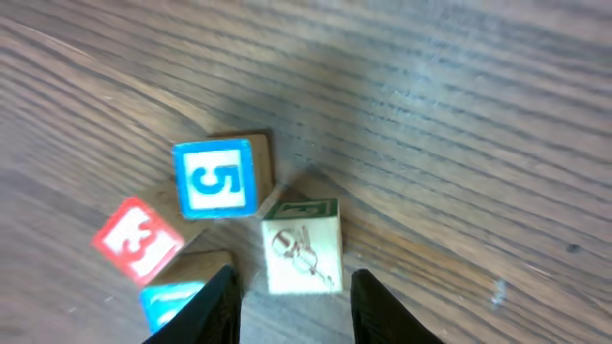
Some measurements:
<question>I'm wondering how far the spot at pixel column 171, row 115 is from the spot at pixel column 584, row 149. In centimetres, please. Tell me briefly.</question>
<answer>~18.5 centimetres</answer>
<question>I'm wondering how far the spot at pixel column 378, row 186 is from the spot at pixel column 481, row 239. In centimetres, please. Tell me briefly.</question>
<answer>~5.4 centimetres</answer>
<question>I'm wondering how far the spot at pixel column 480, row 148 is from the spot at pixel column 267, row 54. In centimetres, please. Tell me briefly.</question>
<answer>~10.3 centimetres</answer>
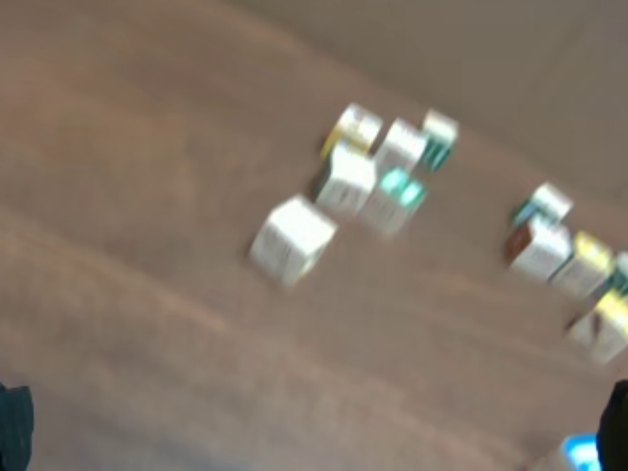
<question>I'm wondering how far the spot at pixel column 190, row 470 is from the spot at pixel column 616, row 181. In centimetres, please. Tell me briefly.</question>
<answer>~55.4 centimetres</answer>
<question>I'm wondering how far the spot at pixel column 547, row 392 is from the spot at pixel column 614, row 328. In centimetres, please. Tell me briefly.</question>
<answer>~7.4 centimetres</answer>
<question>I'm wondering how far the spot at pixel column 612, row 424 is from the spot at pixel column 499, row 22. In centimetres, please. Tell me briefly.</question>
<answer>~52.5 centimetres</answer>
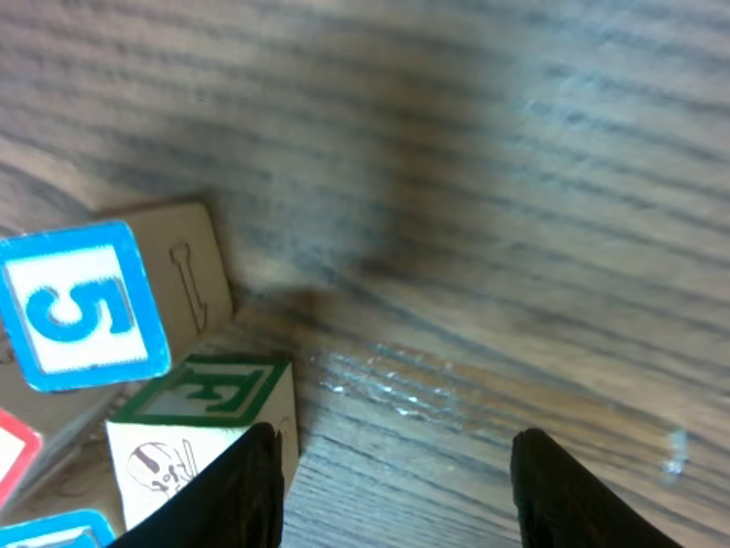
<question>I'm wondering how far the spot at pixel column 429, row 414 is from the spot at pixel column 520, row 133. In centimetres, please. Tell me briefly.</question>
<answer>~7.2 centimetres</answer>
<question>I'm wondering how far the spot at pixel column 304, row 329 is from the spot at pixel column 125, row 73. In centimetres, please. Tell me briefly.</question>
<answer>~7.0 centimetres</answer>
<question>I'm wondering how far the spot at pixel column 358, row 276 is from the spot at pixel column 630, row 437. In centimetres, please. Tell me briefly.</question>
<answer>~8.1 centimetres</answer>
